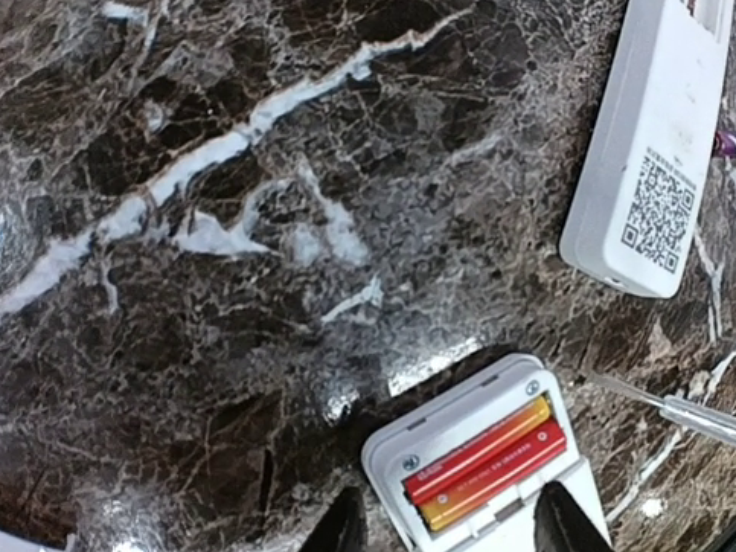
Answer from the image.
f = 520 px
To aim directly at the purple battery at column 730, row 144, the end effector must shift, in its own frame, up.
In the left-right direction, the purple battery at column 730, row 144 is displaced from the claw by 4.1 in to the right.
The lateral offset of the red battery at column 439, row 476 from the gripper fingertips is 0.1 in to the left.
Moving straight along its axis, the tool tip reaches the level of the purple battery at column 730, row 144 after 4.3 in.
